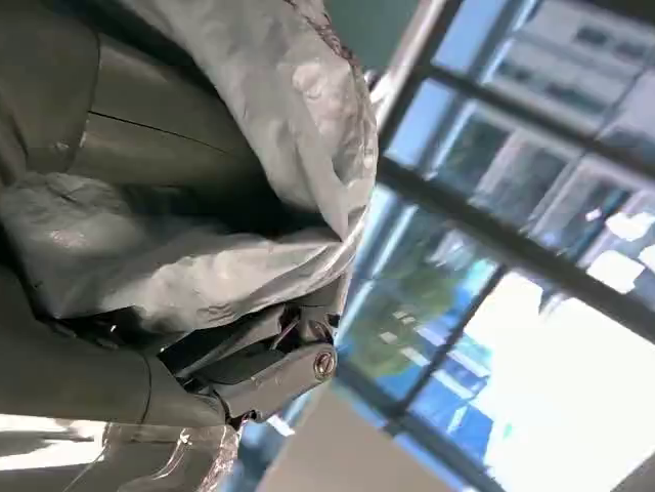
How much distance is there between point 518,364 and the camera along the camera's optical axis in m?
2.80

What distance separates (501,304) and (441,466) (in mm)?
1257

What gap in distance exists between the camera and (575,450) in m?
2.69

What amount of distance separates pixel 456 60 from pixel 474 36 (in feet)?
0.51

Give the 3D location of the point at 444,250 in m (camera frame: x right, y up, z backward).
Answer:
(0.740, -0.030, -2.900)

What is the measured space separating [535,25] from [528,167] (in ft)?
2.51

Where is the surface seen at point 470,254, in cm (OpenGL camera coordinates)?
(88.0, -5.5, -283.5)

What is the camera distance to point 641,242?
242.3 centimetres

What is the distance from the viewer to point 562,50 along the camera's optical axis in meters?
2.46

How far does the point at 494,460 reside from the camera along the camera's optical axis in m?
2.95

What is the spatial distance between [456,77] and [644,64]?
35.29 inches

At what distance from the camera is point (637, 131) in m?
2.37

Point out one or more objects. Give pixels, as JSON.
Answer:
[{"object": "parcel", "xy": [267, 154]}]

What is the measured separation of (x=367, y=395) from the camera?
3.34 m

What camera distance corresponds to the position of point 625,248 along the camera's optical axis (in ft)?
8.06
